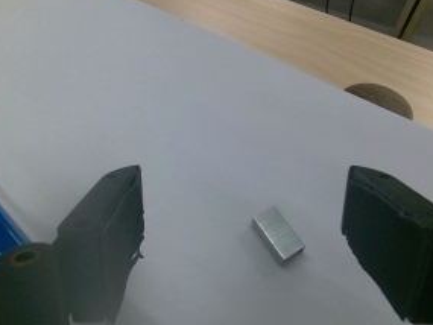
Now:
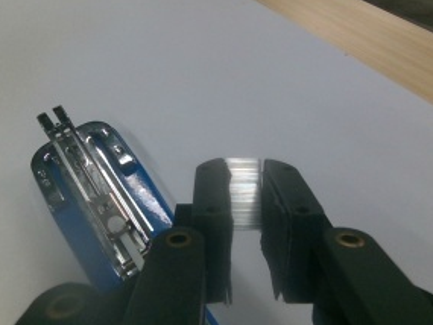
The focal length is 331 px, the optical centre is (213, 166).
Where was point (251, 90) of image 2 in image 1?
[87, 67]
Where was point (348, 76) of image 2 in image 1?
[184, 39]
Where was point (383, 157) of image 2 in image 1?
[217, 107]
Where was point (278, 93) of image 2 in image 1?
[115, 66]
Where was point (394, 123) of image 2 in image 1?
[226, 75]
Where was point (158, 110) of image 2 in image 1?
out of view
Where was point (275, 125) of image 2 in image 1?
[112, 97]
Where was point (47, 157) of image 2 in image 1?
out of view
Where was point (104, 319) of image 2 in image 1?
on the gripper
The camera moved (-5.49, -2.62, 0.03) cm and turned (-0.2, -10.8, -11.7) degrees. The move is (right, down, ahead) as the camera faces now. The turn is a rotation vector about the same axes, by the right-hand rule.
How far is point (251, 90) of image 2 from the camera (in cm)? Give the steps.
Match in image 1: (87, 67)
Lens distortion: small
Corrected for the turn = (87, 67) rotated by (0.2, 10.8, 11.7) degrees = (175, 54)
Disparity in x = 175 - 251 = -76 px
Pixels from centre = 175 - 213 = -38 px
Depth = (focal length · move right - pixels from centre · move ahead) / disparity = (331 · (-5.49) - (-38) · 0.03) / (-76) = (-1817.19 - (-1.14)) / (-76) = -1816.05 / (-76) = 23.9 cm
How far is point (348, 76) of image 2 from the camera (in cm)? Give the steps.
Match in image 1: (184, 39)
Lens distortion: small
Corrected for the turn = (184, 39) rotated by (0.2, 10.8, 11.7) degrees = (273, 40)
Disparity in x = 273 - 348 = -75 px
Pixels from centre = 273 - 213 = 60 px
Depth = (focal length · move right - pixels from centre · move ahead) / disparity = (331 · (-5.49) - 60 · 0.03) / (-75) = (-1817.19 - 1.8) / (-75) = -1818.99 / (-75) = 24.3 cm
